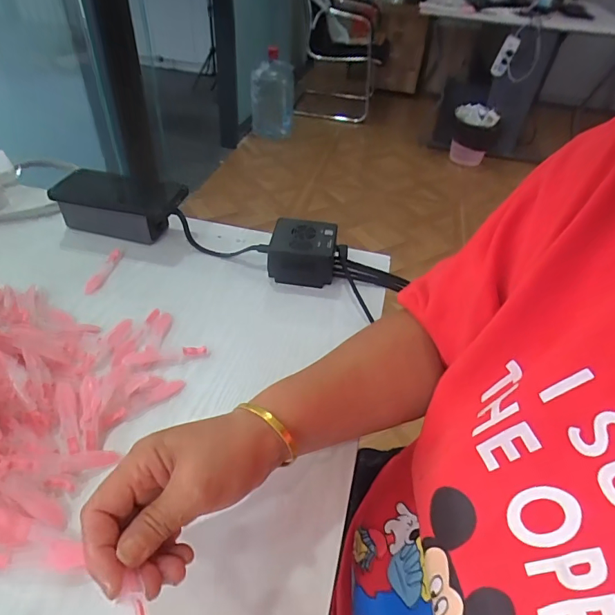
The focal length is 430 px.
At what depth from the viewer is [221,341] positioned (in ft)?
1.452

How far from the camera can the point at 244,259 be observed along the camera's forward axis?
544mm

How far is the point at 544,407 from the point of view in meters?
0.212

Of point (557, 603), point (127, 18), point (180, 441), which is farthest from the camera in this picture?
point (127, 18)

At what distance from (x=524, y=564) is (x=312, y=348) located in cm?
27.4

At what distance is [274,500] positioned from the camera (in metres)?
0.329

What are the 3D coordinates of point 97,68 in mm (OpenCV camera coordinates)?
(-532, -606, 1084)

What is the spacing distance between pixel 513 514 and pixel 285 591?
0.525ft

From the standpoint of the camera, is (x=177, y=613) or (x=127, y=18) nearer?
(x=177, y=613)

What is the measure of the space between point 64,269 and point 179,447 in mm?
381

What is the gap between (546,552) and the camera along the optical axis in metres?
0.202

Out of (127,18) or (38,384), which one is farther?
(127,18)

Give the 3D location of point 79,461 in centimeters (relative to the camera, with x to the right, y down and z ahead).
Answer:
(-17.4, 11.8, 32.7)

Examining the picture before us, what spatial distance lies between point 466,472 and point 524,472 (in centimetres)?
3.5

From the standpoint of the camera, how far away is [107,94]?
1156 mm

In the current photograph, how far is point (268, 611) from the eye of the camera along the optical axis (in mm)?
274

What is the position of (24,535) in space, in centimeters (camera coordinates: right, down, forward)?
(-19.1, 15.4, 29.0)

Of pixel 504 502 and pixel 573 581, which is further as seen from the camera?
pixel 504 502

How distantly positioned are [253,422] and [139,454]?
67 mm

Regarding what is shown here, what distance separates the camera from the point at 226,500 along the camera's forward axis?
0.790ft

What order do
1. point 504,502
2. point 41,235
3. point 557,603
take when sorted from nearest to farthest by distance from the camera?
point 557,603
point 504,502
point 41,235

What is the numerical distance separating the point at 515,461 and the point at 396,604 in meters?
0.173

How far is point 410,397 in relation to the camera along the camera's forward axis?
32.7 centimetres
